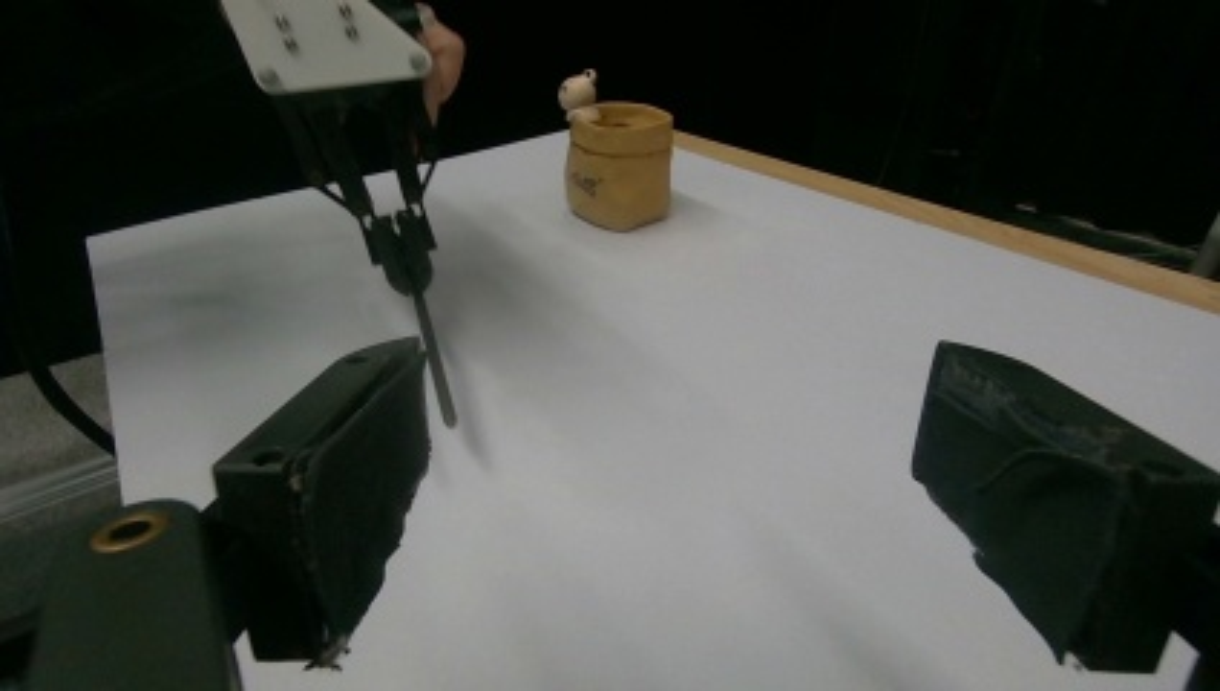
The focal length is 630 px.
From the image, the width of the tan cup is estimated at 7.4 cm.
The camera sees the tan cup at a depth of 43.4 cm.
